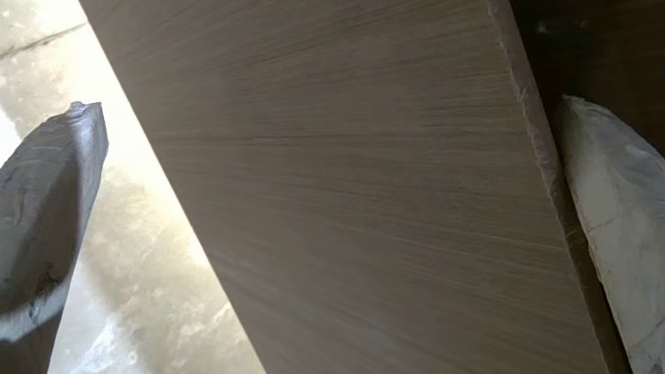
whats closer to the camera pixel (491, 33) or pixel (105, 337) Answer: Pixel (491, 33)
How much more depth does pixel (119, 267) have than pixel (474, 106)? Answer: Roughly 365 mm
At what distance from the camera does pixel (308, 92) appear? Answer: Roughly 160 mm
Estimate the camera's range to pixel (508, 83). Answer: Roughly 113 mm
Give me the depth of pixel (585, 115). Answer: Roughly 113 mm
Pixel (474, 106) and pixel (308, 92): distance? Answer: Roughly 53 mm
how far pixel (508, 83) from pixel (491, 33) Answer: Roughly 10 mm
